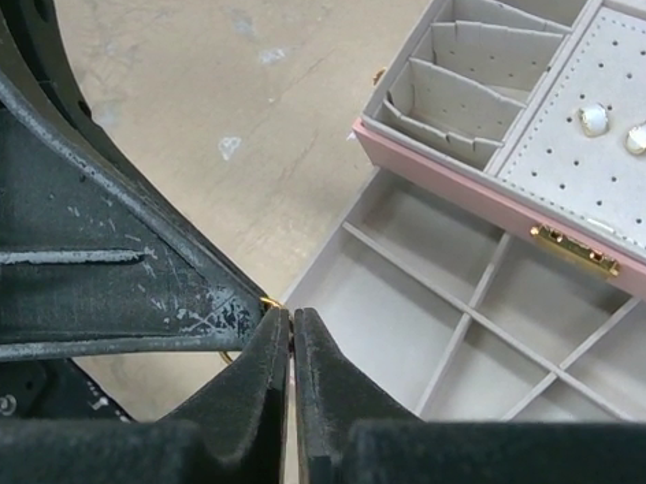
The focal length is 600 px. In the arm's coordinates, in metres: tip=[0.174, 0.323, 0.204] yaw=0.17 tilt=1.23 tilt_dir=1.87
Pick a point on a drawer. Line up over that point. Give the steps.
Drawer: at (493, 335)
Spot straight below the gripper: (413, 386)
Gap right in the picture: about 0.043 m
Gap up in the picture: about 0.023 m
Picture right, in the arm's axes = (cos(yaw), sin(yaw)) = (cos(0.17), sin(0.17)) = (0.986, 0.169)
Picture up, in the arm's axes = (-sin(yaw), cos(yaw)) = (-0.169, 0.986)
Move = gap right * picture right + gap up * picture up = 0.043 * (0.986, 0.169) + 0.023 * (-0.169, 0.986) = (0.039, 0.030) m
Goal = tip + move = (0.174, 0.323) + (0.039, 0.030) = (0.213, 0.353) m
Distance to move = sqrt(0.039^2 + 0.030^2) = 0.049 m
Lined up before the move (within 0.02 m)? 0.049 >= 0.02, so no
